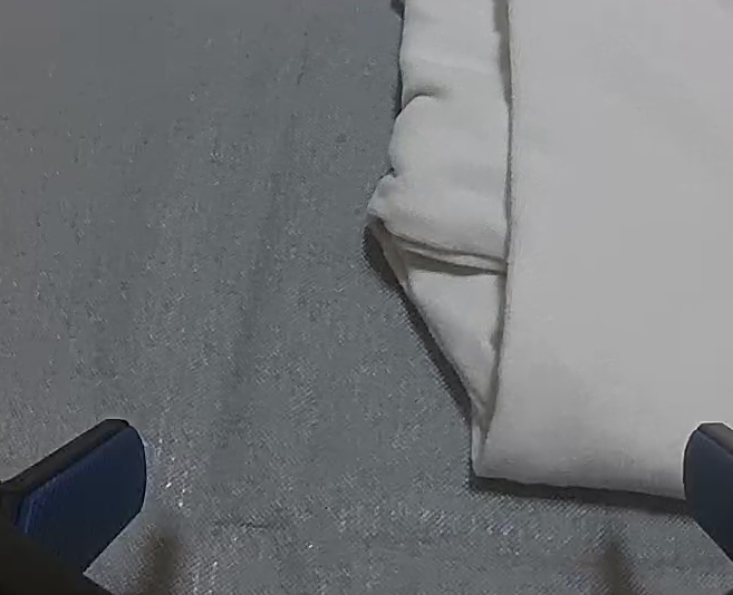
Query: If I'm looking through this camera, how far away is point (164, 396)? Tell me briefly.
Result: Its depth is about 22.9 cm.
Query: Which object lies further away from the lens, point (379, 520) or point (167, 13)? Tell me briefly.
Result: The more distant is point (167, 13).
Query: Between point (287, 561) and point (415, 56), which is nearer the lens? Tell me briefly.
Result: Point (287, 561), I think.
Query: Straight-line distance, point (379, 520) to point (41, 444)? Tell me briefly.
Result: Roughly 9.6 cm in a straight line.
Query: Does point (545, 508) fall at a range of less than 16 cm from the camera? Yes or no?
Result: No
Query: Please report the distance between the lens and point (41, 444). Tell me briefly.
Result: Close to 22.1 cm.
